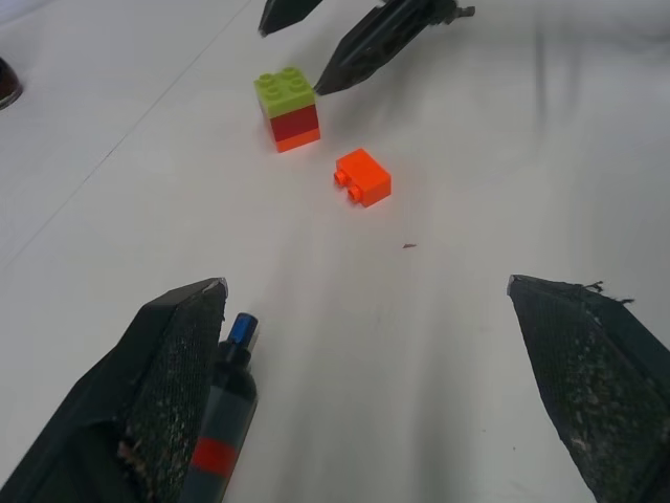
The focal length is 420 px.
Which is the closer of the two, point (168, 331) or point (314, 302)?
point (168, 331)

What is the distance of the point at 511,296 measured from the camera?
103 millimetres

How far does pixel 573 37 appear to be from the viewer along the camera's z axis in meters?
0.33

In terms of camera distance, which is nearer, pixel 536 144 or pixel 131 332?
pixel 131 332

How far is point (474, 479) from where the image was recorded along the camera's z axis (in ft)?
0.52

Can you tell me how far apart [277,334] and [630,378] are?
0.522 feet

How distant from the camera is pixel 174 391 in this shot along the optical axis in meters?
0.07

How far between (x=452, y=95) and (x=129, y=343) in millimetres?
299

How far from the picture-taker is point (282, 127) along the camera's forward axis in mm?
274

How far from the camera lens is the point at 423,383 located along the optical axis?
0.18 meters

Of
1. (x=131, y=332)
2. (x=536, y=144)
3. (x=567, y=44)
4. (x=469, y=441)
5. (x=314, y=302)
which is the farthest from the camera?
(x=567, y=44)

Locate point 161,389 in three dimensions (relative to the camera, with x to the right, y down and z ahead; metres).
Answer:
(-0.027, 0.021, 0.066)

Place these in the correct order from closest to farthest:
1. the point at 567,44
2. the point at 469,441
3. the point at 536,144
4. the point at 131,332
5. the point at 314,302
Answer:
the point at 131,332
the point at 469,441
the point at 314,302
the point at 536,144
the point at 567,44

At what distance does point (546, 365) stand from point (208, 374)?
7.1 centimetres

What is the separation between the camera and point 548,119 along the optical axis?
28.0cm

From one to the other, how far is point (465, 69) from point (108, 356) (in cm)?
33.5

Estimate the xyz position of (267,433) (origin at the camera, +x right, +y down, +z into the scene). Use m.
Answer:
(-0.027, 0.075, 0.177)

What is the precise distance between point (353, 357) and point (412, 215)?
3.70 inches

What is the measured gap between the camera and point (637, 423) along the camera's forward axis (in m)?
0.06

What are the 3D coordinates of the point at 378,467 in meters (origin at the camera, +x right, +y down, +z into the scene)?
(0.019, 0.084, 0.165)

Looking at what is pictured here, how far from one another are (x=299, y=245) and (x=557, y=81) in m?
0.24

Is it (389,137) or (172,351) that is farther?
(389,137)

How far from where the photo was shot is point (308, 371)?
0.19 meters
